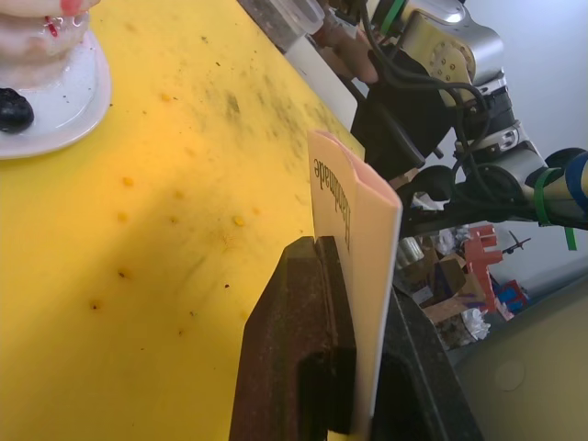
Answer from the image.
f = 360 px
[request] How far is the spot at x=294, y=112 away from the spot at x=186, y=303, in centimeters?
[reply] roughly 23.3 cm
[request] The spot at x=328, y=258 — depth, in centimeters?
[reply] roughly 7.3 cm
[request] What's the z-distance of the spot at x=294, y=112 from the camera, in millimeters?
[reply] roughly 327 mm
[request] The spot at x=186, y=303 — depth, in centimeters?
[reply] roughly 13.8 cm
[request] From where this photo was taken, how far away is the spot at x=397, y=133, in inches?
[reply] roughly 40.8 in
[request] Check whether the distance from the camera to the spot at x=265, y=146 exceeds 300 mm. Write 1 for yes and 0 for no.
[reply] 0
